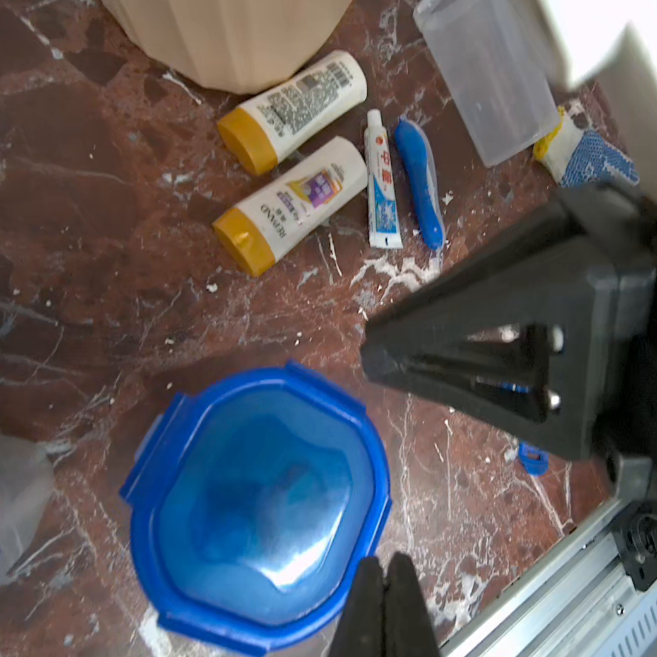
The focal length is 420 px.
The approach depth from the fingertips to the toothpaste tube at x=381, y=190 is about 11.5 inches.
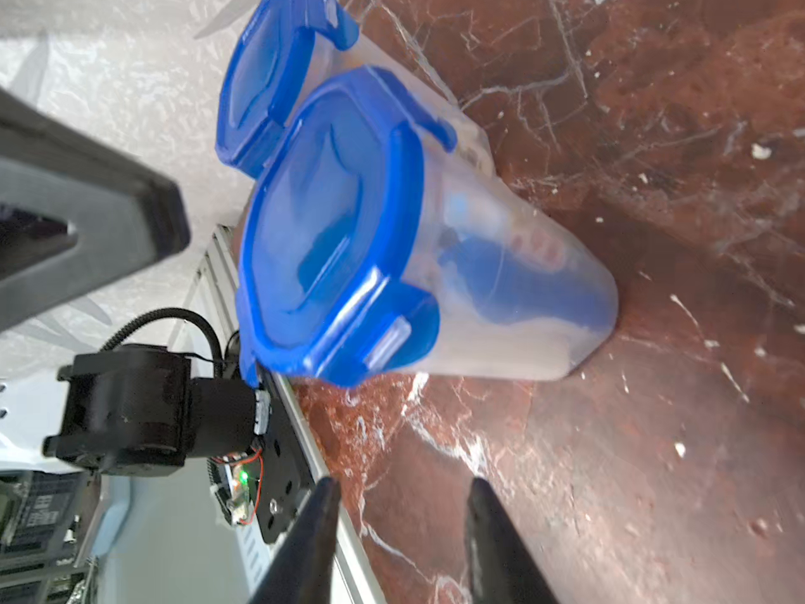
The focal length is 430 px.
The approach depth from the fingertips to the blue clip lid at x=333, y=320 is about 0.9 inches.
